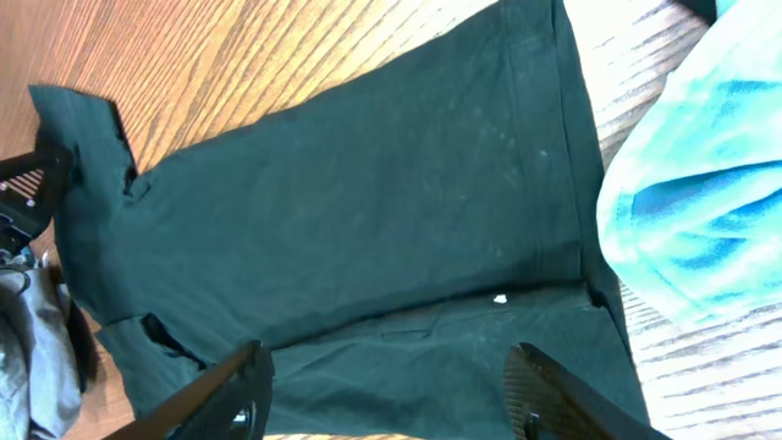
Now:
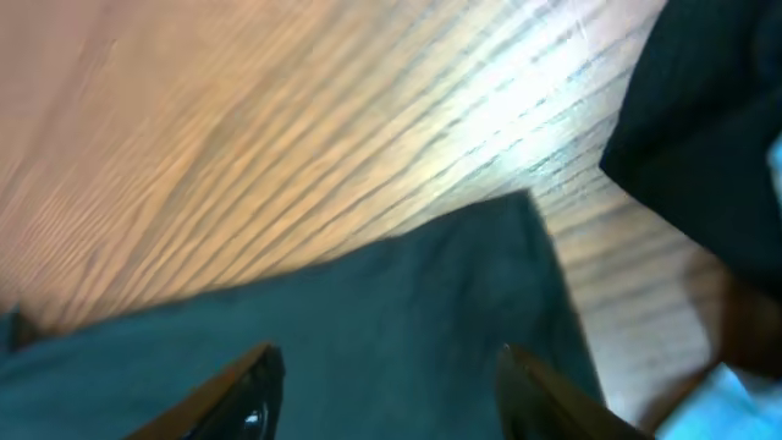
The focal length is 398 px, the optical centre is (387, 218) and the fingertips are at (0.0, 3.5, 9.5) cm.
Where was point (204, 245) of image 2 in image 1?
[256, 83]
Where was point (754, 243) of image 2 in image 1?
out of view
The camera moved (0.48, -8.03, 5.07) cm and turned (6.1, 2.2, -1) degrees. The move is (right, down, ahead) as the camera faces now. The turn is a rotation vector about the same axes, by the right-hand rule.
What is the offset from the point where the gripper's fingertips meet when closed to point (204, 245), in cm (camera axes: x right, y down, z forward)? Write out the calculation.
Match in image 1: (256, 83)
Lens distortion: small
Without the rotation = (256, 83) rotated by (-6.1, -2.2, 1) degrees = (245, 125)
Shift in y = 125 - 245 = -120 px
Pixels from centre = 125 - 218 = -93 px
Depth = (focal length * move down - pixels from centre * move ahead) / shift = (398 * (-8.03) - (-93) * 5.07) / (-120) = (-3195.94 - (-471.51)) / (-120) = -2724.43 / (-120) = 22.7 cm
Right of the camera = (x - centre x) * depth / focal length = (204 - 387) * 22.7 / 398 = -10.4 cm
Down from the camera = (y - centre y) * depth / focal length = (245 - 218) * 22.7 / 398 = 1.5 cm
From the fingertips = (right, down, depth) - fingertips = (-10.4, 1.5, 22.7) - (0.0, 3.5, 9.5) = (-10.4, -2.0, 13.2) cm
If I closed now, would that point be between the fingertips? no
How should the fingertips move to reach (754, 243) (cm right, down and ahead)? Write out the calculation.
Match in image 1: out of view, so can't triangulate
Depth by eye ~ 10.6 cm
Right of the camera = (x - centre x) * depth / focal length = (754 - 387) * 10.6 / 398 = 9.8 cm
Down from the camera = (y - centre y) * depth / focal length = (243 - 218) * 10.6 / 398 = 0.7 cm
From the fingertips = (right, down, depth) - fingertips = (9.8, 0.7, 10.6) - (0.0, 3.5, 9.5) = (9.8, -2.8, 1.1) cm
If I closed now, would that point be between the fingertips? no
